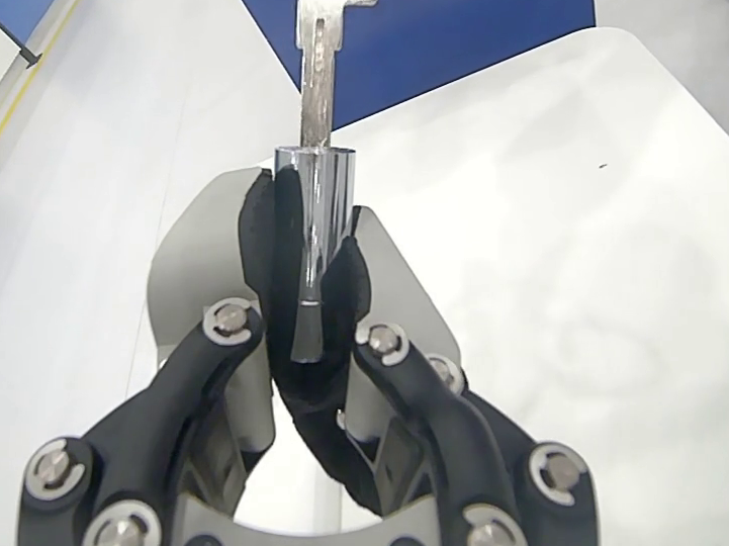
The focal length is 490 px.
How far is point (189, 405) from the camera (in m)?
0.071
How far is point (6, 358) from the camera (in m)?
1.747
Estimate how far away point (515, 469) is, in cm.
7.3
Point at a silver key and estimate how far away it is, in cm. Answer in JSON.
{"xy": [319, 31], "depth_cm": 11.2}
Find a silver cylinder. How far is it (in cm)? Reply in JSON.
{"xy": [323, 168], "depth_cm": 10.3}
